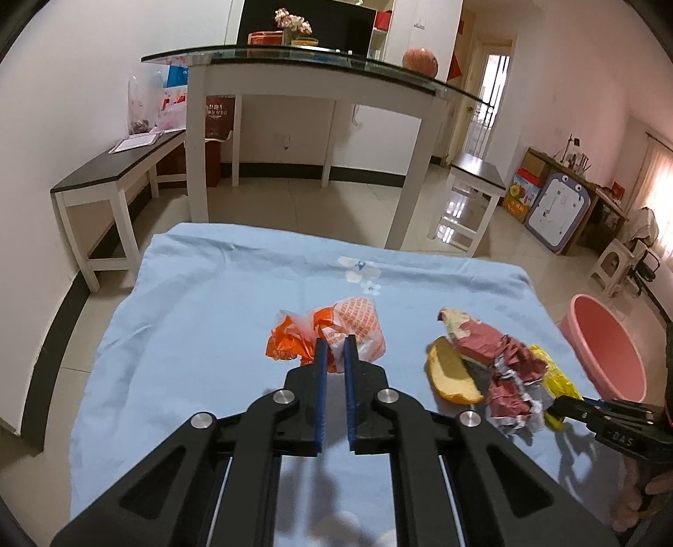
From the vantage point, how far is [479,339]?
0.641 ft

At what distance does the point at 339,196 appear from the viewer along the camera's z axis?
167.2cm

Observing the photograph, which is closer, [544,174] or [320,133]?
[320,133]

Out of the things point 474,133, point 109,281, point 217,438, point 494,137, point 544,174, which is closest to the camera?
point 217,438

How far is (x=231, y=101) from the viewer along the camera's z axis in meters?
1.24

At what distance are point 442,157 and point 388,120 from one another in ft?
5.55

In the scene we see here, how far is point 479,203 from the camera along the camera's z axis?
2180mm

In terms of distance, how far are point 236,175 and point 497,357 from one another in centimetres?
171.1

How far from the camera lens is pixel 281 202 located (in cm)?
147.9

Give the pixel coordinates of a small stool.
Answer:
[477, 168]

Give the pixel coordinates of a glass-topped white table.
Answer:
(291, 69)

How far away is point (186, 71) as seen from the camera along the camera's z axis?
1.02 m

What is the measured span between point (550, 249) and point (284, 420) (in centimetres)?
265.2

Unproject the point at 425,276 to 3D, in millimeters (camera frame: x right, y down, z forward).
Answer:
(106, 4, 307)

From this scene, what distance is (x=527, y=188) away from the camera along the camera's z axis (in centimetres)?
205.0

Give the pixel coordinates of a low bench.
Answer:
(113, 173)

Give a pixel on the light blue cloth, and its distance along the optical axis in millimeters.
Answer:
(196, 337), 197 millimeters

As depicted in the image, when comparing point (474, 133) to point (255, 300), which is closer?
point (255, 300)

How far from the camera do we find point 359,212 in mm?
1544

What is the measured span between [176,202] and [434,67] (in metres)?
1.47

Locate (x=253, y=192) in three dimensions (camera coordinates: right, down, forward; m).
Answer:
(-0.508, -0.501, 1.536)
